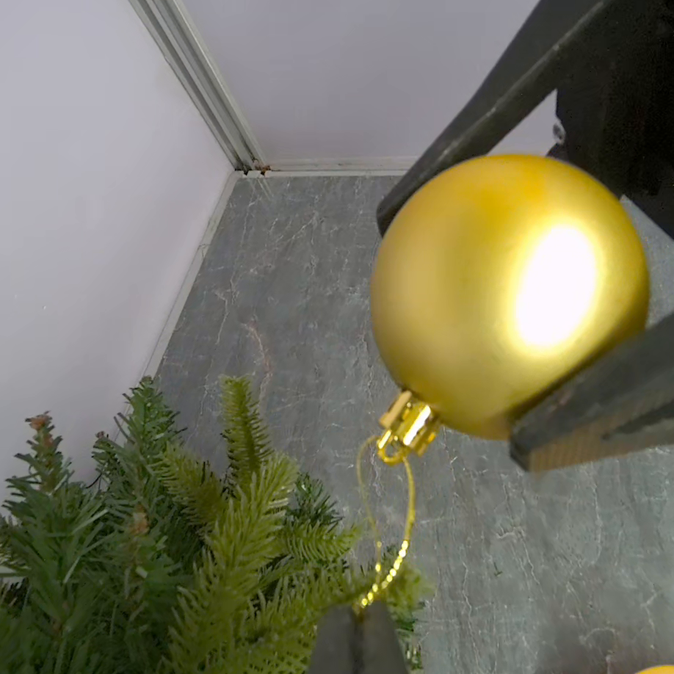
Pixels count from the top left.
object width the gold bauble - 5 cm
